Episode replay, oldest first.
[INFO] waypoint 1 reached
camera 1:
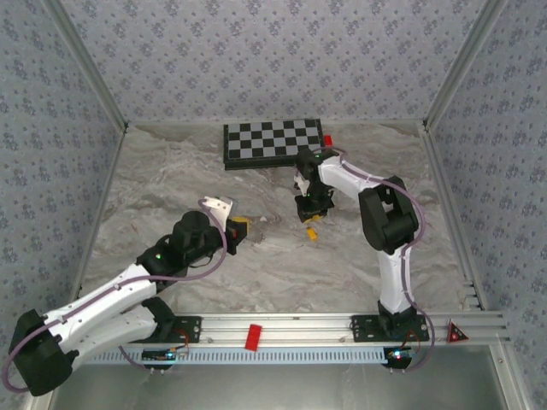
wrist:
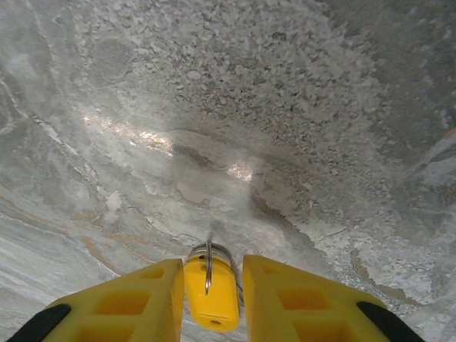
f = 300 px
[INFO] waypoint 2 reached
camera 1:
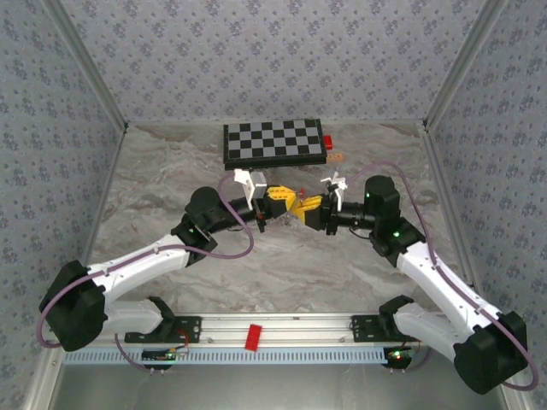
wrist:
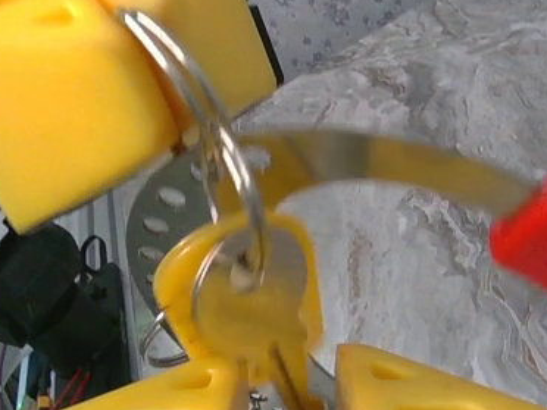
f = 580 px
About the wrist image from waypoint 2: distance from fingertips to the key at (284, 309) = 1.3 centimetres
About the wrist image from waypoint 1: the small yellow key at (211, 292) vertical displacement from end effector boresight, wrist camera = 2.9 centimetres down
